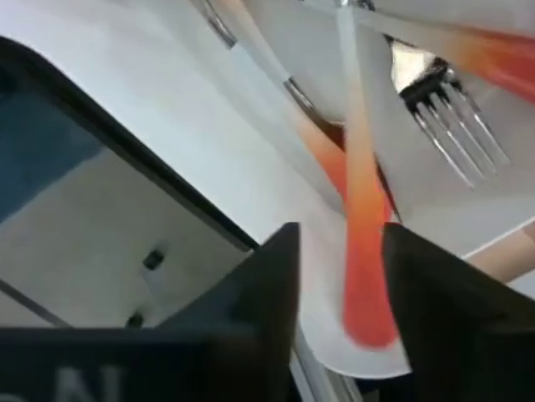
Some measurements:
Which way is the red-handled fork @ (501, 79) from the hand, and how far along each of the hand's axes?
59 millimetres to the right / 37 millimetres up / 55 millimetres forward.
